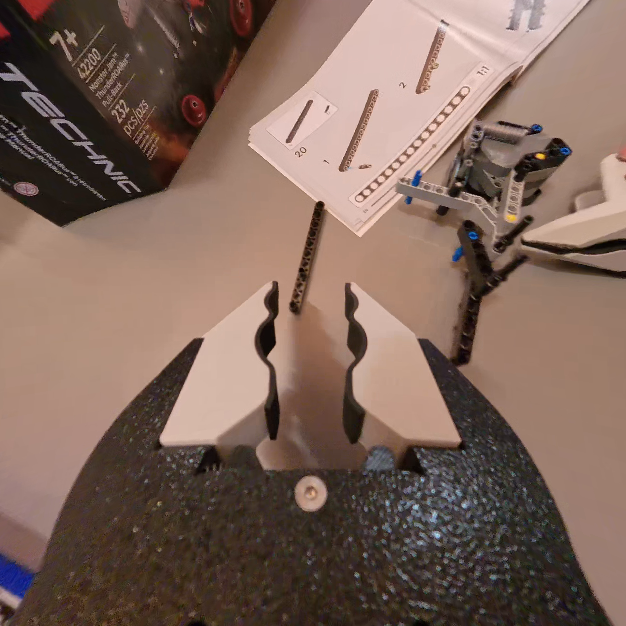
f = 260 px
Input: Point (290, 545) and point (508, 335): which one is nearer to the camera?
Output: point (290, 545)
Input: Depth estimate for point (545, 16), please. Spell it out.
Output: two hundred thirty-one millimetres
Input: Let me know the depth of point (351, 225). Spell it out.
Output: one hundred ninety-eight millimetres
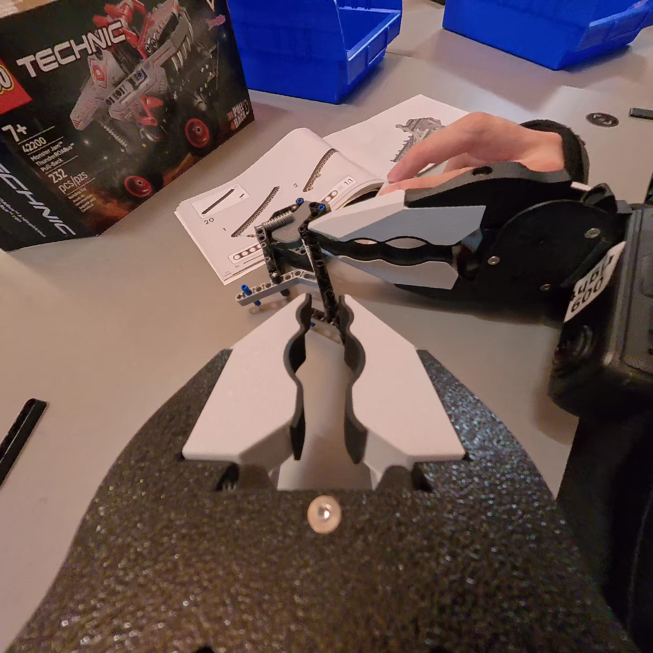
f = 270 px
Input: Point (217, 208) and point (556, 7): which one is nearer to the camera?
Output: point (217, 208)
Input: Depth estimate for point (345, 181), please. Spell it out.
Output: two hundred sixty-eight millimetres
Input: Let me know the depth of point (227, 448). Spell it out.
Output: sixty-five millimetres
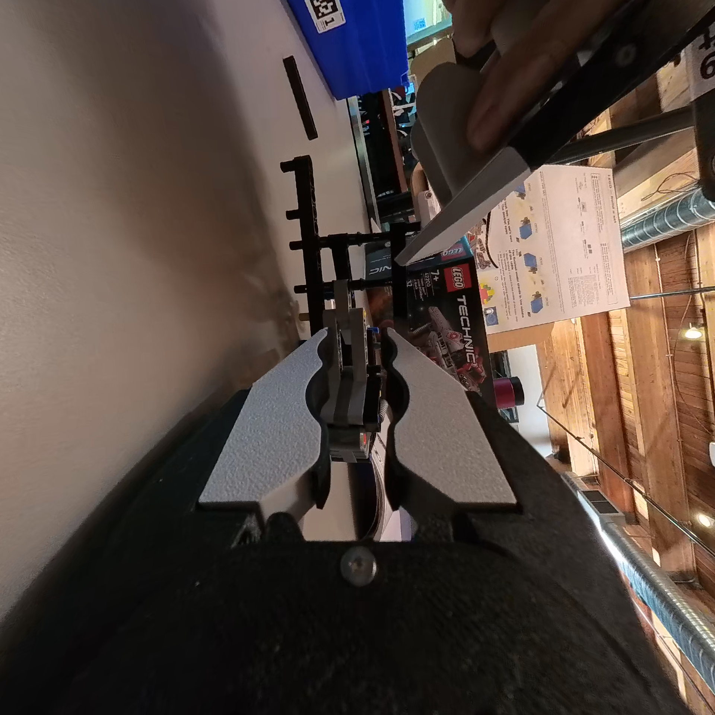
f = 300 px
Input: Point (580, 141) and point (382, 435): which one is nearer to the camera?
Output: point (382, 435)
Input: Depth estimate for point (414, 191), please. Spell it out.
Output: four hundred ninety-one millimetres
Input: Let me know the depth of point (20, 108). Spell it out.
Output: sixty-six millimetres
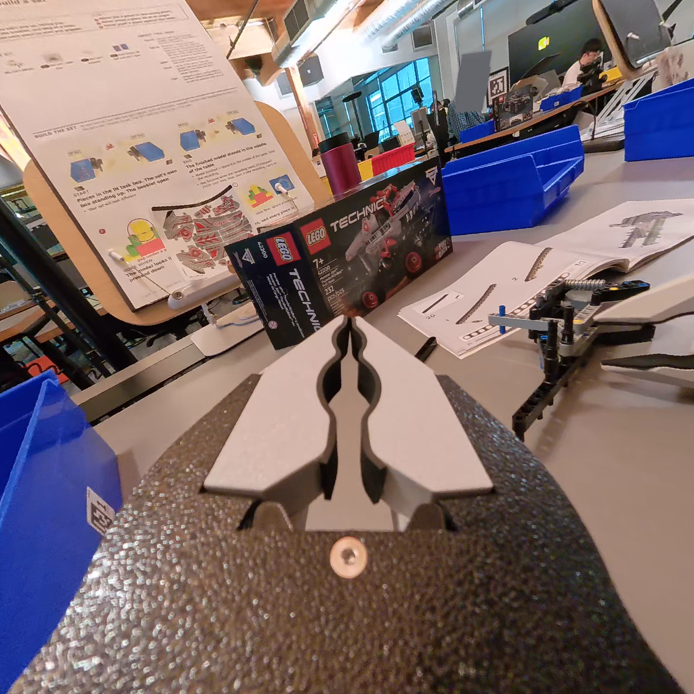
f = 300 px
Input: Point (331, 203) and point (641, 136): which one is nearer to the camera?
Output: point (331, 203)
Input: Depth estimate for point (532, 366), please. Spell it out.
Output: two hundred thirty millimetres
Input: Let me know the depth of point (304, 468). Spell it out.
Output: sixty-eight millimetres
